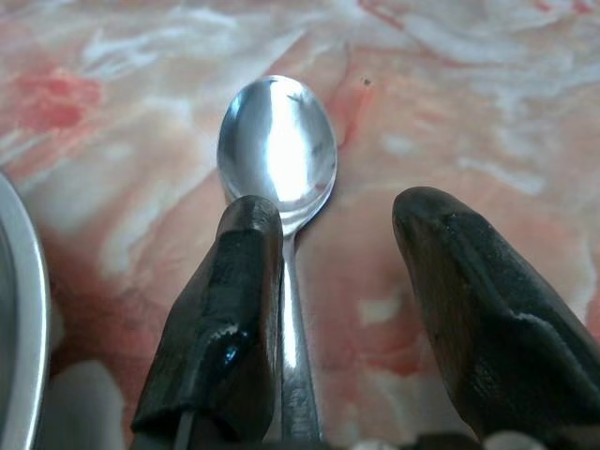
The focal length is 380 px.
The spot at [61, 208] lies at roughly 0.13 m from the camera.
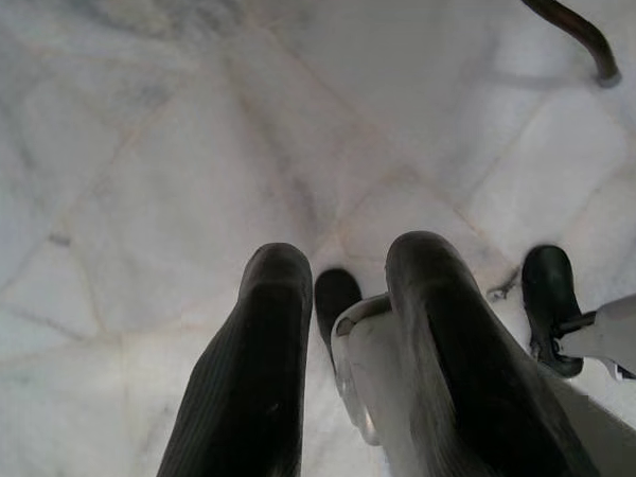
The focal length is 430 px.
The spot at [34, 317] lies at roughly 0.64 m from the camera.
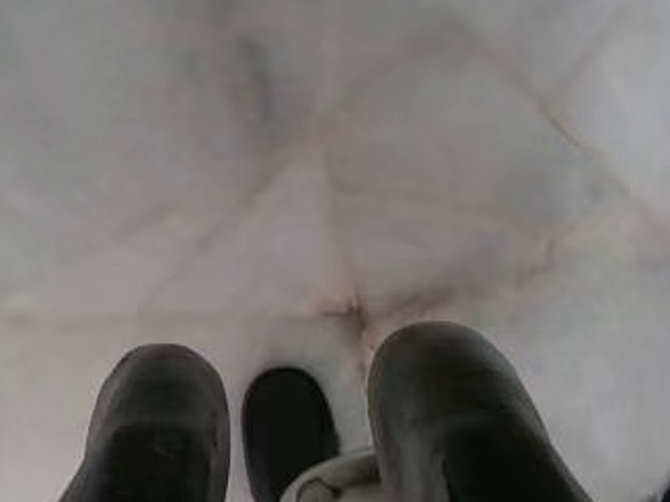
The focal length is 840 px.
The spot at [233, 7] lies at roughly 0.67 m from the camera.
